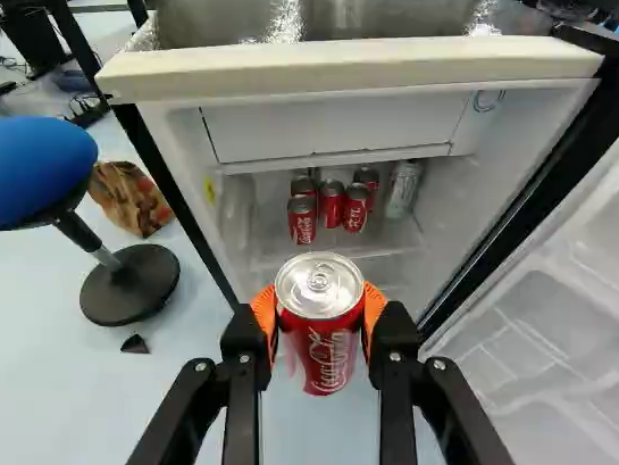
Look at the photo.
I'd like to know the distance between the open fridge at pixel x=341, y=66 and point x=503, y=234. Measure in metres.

approx 0.331 m

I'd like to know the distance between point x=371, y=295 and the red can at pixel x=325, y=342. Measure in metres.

approx 0.041 m

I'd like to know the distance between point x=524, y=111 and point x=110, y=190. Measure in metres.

approx 1.275 m

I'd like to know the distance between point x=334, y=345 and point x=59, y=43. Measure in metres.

approx 3.697 m

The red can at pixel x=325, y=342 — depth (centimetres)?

Maybe 16.3 cm.

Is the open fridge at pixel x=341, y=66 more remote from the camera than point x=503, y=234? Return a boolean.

False

